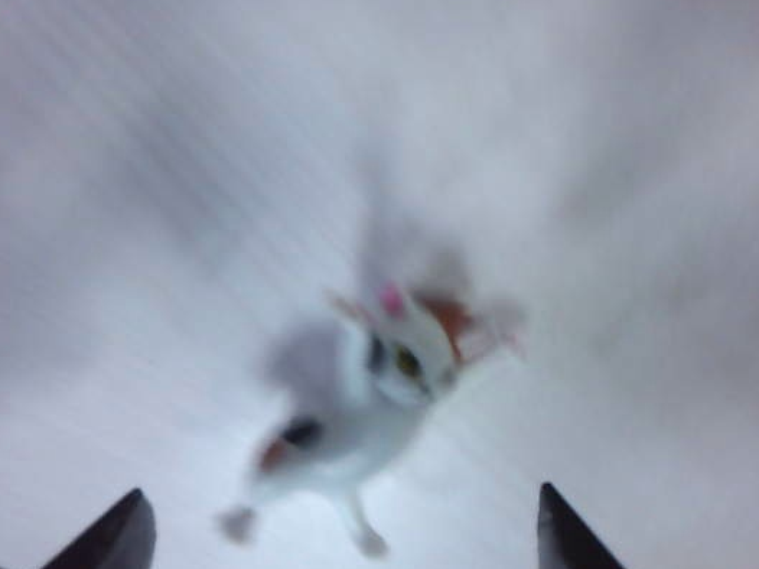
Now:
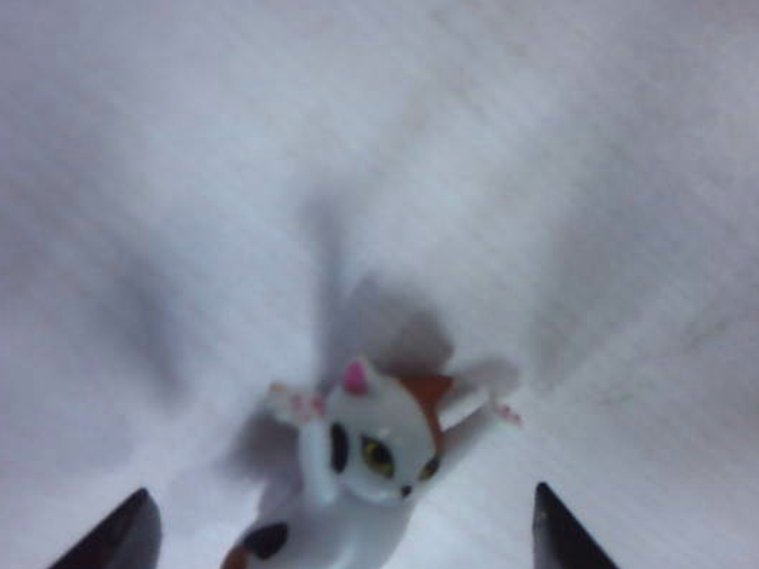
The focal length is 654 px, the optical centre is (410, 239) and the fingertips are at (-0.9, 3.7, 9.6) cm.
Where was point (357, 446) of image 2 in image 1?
[390, 351]
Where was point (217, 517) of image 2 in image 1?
[244, 416]
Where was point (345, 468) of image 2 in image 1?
[378, 369]
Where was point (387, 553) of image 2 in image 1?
[398, 452]
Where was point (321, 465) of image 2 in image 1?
[357, 363]
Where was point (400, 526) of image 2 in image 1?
[413, 432]
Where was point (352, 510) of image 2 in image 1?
[378, 409]
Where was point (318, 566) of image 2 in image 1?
[341, 452]
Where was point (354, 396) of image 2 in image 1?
[389, 311]
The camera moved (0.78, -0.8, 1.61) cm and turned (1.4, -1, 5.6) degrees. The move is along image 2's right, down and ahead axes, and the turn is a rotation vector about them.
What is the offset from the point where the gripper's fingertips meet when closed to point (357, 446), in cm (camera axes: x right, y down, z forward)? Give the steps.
Match in image 1: (390, 351)
Lens distortion: small
Without the rotation = (390, 351) rotated by (-1.4, 1, -5.6) degrees = (413, 368)
Shift in y = 368 − 446 = -78 px
Pixels from centre = 368 − 239 = 129 px
Depth = (focal length × move down − pixels from centre × move ahead) ÷ shift = (654 × (-0.8) − 129 × 1.61) ÷ (-78) = (-523.2 − 207.69) ÷ (-78) = -730.89 ÷ (-78) = 9.4 cm
Right of the camera = (x − centre x) × depth ÷ focal length = (357 − 410) × 9.4 ÷ 654 = -0.8 cm
Down from the camera = (y − centre y) × depth ÷ focal length = (446 − 239) × 9.4 ÷ 654 = 3.0 cm
From the fingertips = (right, down, depth) − fingertips = (-0.8, 3.0, 9.4) − (-0.9, 3.7, 9.6) = (0.1, -0.7, -0.2) cm
If I closed now, would that point be between the fingertips? yes
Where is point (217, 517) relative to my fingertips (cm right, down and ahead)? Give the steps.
Match in image 1: (244, 416)
Lens distortion: small
Without the rotation = (244, 416) rotated by (-1.4, 1, -5.6) degrees = (274, 447)
Shift in y = 447 − 517 = -70 px
Pixels from centre = 447 − 239 = 208 px
Depth = (focal length × move down − pixels from centre × move ahead) ÷ shift = (654 × (-0.8) − 208 × 1.61) ÷ (-70) = (-523.2 − 334.88) ÷ (-70) = -858.08 ÷ (-70) = 12.3 cm
Right of the camera = (x − centre x) × depth ÷ focal length = (217 − 410) × 12.3 ÷ 654 = -3.6 cm
Down from the camera = (y − centre y) × depth ÷ focal length = (517 − 239) × 12.3 ÷ 654 = 5.2 cm
From the fingertips = (right, down, depth) − fingertips = (-3.6, 5.2, 12.3) − (-0.9, 3.7, 9.6) = (-2.7, 1.5, 2.7) cm
If I closed now, would that point be between the fingertips? no
